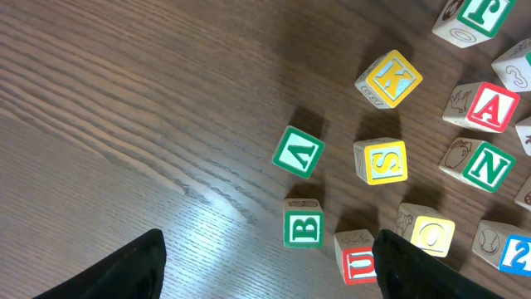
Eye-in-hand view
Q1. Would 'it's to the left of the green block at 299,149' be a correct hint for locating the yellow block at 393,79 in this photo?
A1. no

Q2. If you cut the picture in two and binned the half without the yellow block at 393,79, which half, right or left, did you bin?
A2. left

